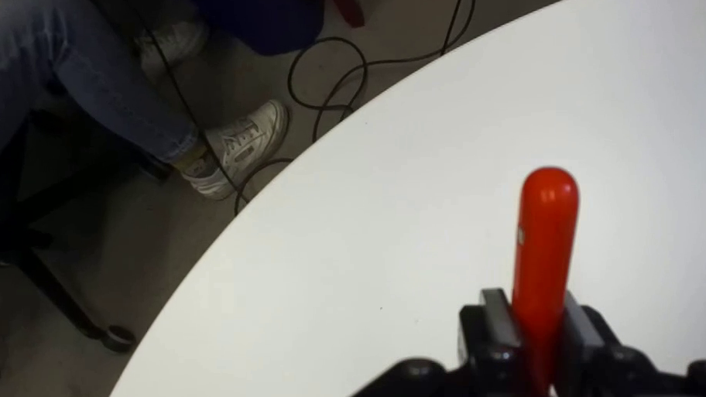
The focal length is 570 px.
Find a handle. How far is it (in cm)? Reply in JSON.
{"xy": [549, 233], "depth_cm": 13.7}
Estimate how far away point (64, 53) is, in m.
0.92
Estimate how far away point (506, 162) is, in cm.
33.2
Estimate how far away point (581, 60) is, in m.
0.33
